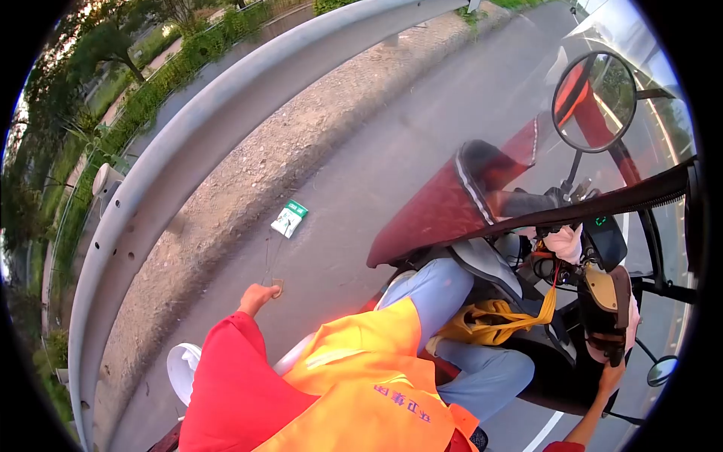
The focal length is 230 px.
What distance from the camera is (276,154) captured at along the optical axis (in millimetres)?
1223

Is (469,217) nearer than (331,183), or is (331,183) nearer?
(469,217)

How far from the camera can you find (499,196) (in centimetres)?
25.2

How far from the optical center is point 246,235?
4.076ft

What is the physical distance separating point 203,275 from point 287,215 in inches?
24.88

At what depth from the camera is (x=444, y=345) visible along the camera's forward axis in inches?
28.60

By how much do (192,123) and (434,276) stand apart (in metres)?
0.813

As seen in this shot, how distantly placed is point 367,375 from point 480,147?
40.6cm

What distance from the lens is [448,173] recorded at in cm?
30.8

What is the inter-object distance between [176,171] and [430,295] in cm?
83.6

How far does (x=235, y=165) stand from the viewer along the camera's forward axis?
4.034ft

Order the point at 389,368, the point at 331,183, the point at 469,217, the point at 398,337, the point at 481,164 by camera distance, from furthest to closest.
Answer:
1. the point at 331,183
2. the point at 398,337
3. the point at 389,368
4. the point at 469,217
5. the point at 481,164

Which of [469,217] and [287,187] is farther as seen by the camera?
[287,187]

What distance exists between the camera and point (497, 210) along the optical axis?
0.825 feet

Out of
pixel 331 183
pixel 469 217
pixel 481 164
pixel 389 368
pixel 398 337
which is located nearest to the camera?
pixel 481 164

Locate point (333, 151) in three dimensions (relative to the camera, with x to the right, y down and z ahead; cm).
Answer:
(-10.9, -42.8, 137.8)

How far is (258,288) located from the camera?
0.559 meters

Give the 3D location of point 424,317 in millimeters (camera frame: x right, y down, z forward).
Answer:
(155, 205, 441)

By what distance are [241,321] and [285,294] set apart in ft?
2.714

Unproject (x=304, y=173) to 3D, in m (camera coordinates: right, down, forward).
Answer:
(-0.272, -0.275, 1.318)

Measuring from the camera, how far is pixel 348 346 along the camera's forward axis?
1.397 feet

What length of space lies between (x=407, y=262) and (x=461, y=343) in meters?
0.411

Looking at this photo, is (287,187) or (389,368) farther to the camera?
(287,187)
